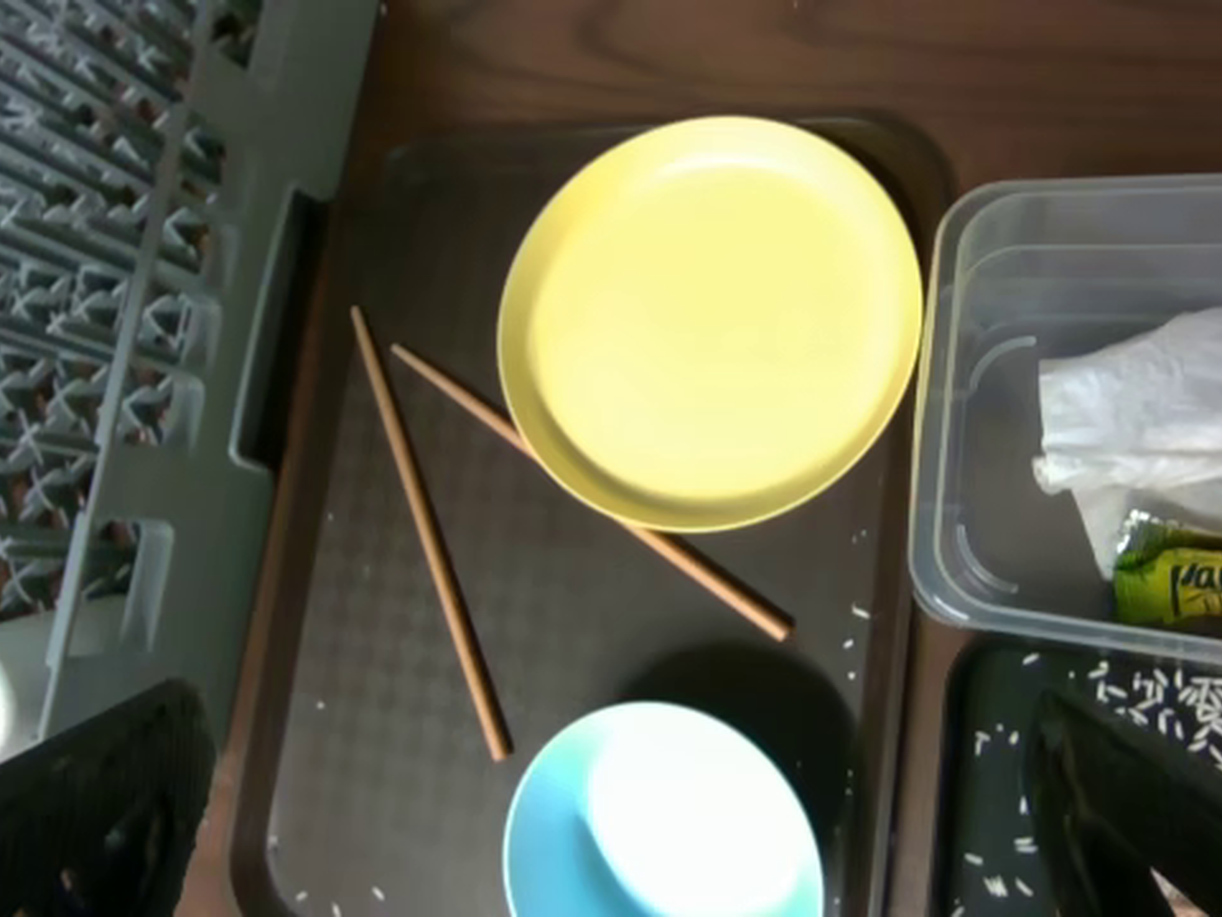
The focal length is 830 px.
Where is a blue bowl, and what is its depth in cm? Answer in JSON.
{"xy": [655, 824], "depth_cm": 34.0}
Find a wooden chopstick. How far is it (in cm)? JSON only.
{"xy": [668, 548], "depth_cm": 35.9}
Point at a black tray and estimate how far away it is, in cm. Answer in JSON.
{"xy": [372, 818], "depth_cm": 38.7}
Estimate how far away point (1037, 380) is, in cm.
29.5
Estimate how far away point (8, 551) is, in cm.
46.8
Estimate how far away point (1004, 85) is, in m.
0.351
